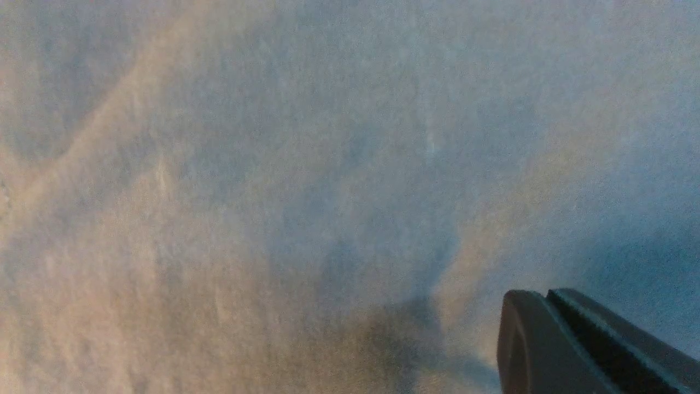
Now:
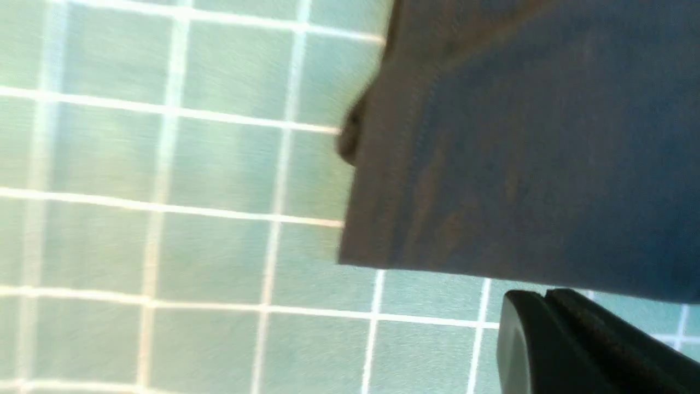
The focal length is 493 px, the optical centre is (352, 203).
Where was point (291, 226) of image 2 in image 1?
out of view
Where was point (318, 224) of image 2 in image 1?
out of view
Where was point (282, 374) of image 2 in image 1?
out of view
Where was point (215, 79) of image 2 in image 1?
out of view
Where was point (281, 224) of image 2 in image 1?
out of view
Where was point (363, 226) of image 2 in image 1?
out of view
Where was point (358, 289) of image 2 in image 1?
out of view
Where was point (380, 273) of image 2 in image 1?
out of view
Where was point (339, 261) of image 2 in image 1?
out of view
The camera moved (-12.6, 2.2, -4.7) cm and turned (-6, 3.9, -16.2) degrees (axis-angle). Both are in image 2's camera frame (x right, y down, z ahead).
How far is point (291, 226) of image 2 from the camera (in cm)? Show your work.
Same point in image 1: out of view, so can't triangulate
Depth ≈ 20.1 cm
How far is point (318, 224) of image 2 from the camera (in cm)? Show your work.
Same point in image 1: out of view, so can't triangulate
Depth ≈ 20.1 cm
